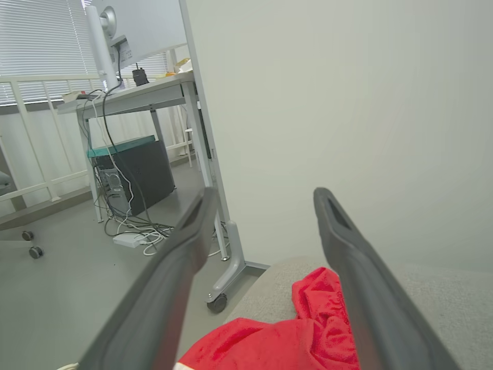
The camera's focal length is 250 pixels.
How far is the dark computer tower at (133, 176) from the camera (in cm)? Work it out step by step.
Actual size ≈ 50.5 cm
Edge pixels: (101, 185), (170, 168)
Size in pixels = √((170 − 101)² + (185 − 168)²) = 71 px
Distance = focal length × actual size ÷ size in pixels = 250 × 50.5 ÷ 71 = 177.8 cm
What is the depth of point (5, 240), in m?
1.726
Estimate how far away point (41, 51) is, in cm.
210.2
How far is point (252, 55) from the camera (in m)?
0.667
